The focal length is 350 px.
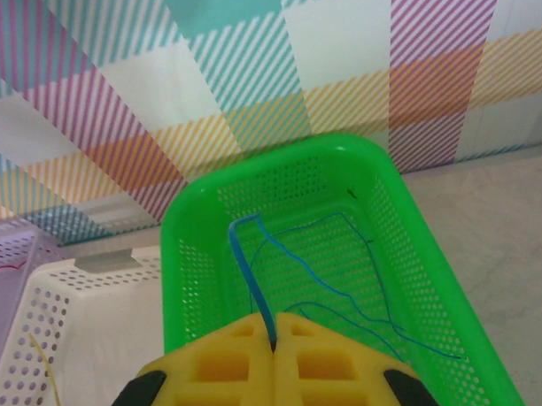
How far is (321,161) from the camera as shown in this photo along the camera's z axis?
0.410m

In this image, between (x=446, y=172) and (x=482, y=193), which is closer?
(x=482, y=193)

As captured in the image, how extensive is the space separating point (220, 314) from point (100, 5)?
32.5 centimetres

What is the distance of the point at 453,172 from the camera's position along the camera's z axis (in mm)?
447

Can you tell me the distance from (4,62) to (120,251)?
221mm

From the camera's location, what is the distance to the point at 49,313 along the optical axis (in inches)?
17.34

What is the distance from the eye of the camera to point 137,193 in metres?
0.476

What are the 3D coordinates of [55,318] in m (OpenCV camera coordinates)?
(-0.281, 0.151, 0.447)

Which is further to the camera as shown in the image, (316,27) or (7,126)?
(7,126)

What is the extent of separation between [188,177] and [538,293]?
1.361 ft

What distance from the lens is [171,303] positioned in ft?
1.129

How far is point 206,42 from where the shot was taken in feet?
0.993

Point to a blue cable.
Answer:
(249,275)

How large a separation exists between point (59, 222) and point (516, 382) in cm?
59.9

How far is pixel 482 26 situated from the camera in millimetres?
312

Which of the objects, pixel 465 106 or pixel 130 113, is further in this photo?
pixel 465 106

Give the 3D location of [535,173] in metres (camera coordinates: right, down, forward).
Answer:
(0.318, -0.035, 0.418)

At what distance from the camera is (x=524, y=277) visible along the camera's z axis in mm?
365
